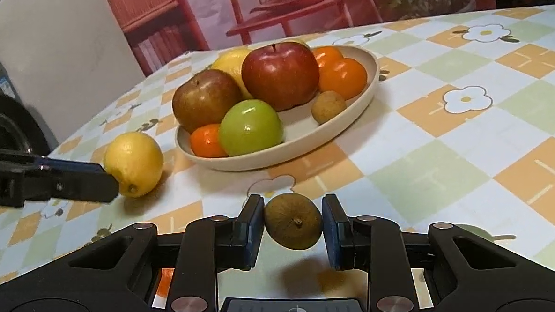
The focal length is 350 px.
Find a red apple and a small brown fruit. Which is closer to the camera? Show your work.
Red apple: at (279, 73), depth ≈ 29.4 cm
Small brown fruit: at (328, 105), depth ≈ 26.7 cm
Compare the depths: 26.7 < 29.4
Closer to the camera: small brown fruit
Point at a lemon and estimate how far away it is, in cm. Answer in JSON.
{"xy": [133, 158], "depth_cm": 26.9}
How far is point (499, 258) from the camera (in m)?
0.07
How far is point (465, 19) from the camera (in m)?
0.39
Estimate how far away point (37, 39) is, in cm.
108.7
